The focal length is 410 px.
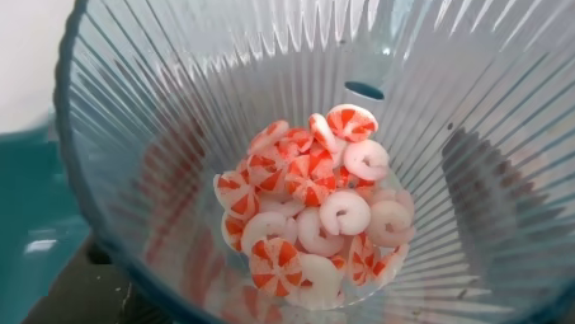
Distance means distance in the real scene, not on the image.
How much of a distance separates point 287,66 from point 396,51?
0.121 feet

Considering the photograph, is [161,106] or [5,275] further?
[5,275]

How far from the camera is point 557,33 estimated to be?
0.327 feet

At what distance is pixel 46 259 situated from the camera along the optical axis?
0.28 metres

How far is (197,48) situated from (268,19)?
26 mm

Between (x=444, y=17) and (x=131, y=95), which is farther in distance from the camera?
(x=444, y=17)

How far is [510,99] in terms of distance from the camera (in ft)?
0.36

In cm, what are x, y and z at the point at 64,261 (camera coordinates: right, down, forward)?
(-15.1, 6.7, 27.5)

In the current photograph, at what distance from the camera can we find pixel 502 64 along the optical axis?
113 mm

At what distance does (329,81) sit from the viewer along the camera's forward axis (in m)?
0.15

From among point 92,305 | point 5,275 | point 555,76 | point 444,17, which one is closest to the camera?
point 92,305

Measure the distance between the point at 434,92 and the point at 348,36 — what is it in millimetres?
34

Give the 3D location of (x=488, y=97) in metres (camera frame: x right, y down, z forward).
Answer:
(0.057, -0.019, 0.117)

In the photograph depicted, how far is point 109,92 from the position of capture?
9.3cm

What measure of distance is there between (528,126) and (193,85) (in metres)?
0.09

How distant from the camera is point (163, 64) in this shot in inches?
4.37

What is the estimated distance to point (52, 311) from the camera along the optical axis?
0.07 metres

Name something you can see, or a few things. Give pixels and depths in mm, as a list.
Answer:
- cup [495, 81]: 115 mm
